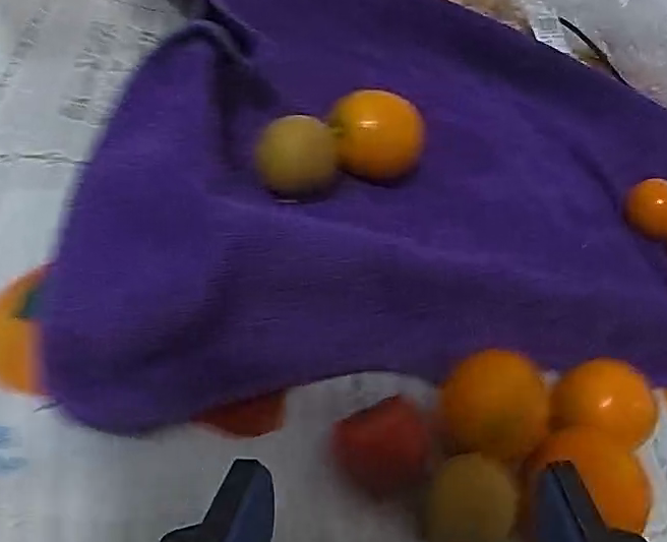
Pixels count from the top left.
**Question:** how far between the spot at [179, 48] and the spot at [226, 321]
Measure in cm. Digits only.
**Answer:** 8.7

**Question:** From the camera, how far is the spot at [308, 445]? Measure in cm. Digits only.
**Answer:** 15.3

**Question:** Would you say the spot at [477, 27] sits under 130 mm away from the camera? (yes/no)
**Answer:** no

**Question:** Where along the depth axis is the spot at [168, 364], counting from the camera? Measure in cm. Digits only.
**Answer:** 13.9

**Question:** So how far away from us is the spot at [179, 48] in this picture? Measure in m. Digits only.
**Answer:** 0.176

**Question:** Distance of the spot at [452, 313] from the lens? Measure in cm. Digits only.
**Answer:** 16.9

